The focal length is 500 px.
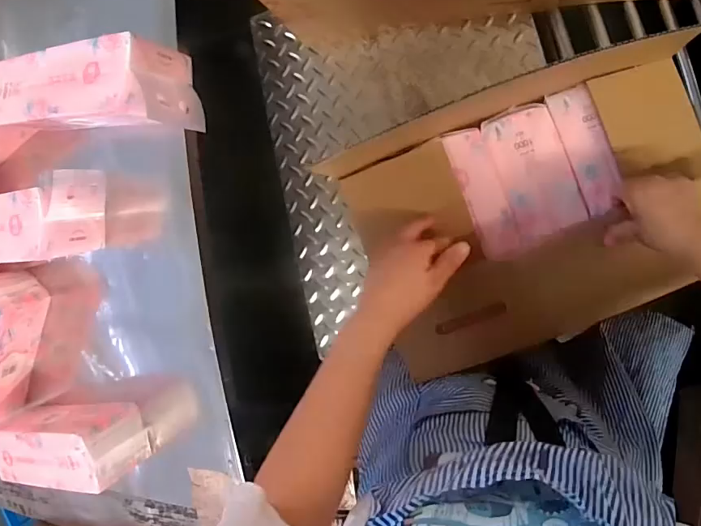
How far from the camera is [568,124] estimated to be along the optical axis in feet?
1.687

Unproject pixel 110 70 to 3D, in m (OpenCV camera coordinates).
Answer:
(-0.244, -0.197, 0.442)

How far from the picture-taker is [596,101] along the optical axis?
19.37 inches

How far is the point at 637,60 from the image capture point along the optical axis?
47.1cm

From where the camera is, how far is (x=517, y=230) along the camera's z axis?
1.794 ft

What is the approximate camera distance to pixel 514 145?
0.537 metres

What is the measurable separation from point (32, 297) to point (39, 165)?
0.251 metres

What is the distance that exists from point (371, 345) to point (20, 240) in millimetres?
434

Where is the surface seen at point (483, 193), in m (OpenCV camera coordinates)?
(0.151, -0.079, 0.551)

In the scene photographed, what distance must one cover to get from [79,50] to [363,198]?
365mm

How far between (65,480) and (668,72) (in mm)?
919

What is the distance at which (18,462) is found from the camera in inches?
22.49

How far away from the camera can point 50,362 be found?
2.377ft

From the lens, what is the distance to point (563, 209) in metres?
0.529

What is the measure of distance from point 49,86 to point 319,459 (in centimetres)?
48.6

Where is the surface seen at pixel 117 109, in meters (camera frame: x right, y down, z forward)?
(-0.238, -0.158, 0.456)

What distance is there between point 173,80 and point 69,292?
1.302 feet

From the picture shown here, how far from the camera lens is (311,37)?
0.786m
